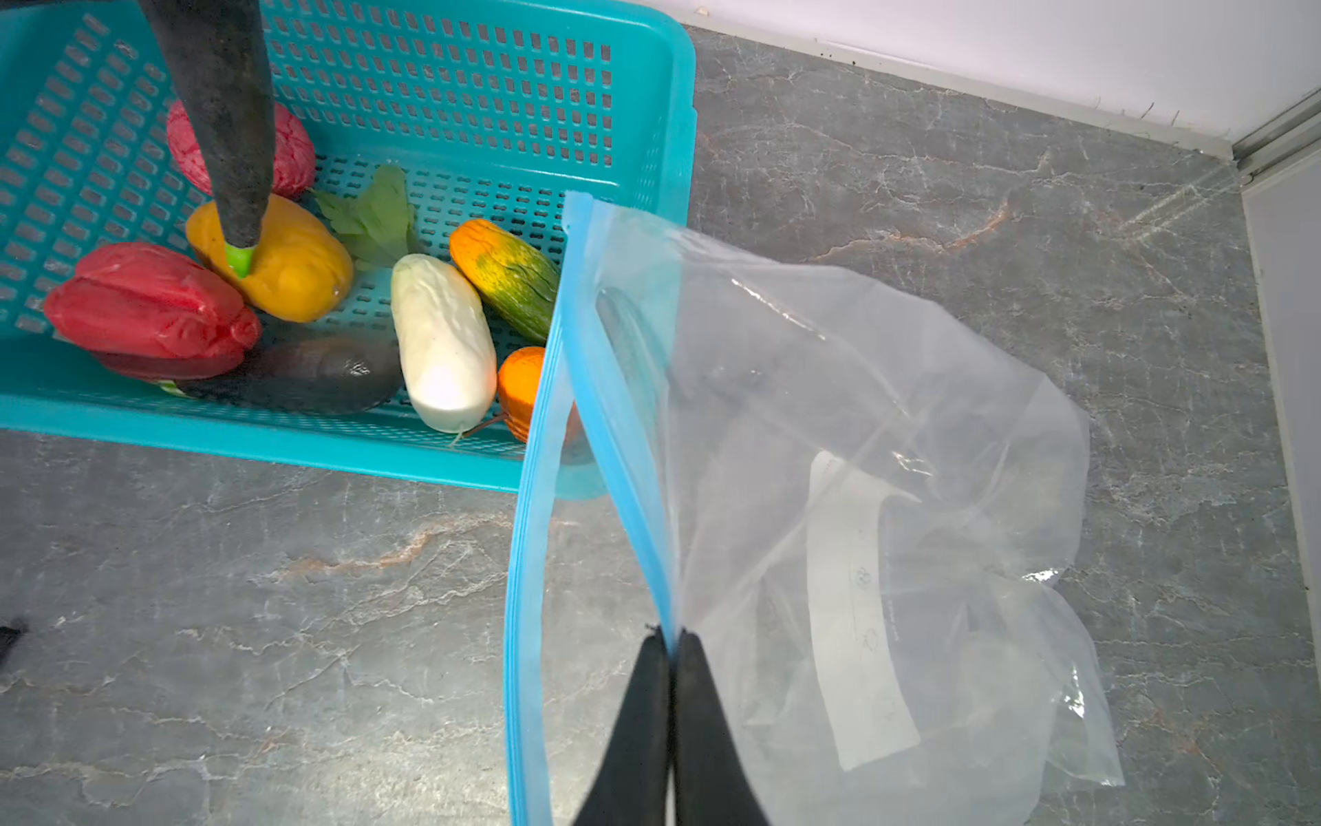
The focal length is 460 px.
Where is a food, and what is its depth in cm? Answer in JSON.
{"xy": [286, 272], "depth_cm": 27.6}
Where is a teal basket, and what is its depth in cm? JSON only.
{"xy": [286, 451], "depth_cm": 19.1}
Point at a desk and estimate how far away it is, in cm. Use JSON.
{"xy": [250, 644], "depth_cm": 26.5}
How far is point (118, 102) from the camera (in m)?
0.27
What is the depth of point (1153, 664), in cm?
30.2
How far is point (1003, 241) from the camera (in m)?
0.38
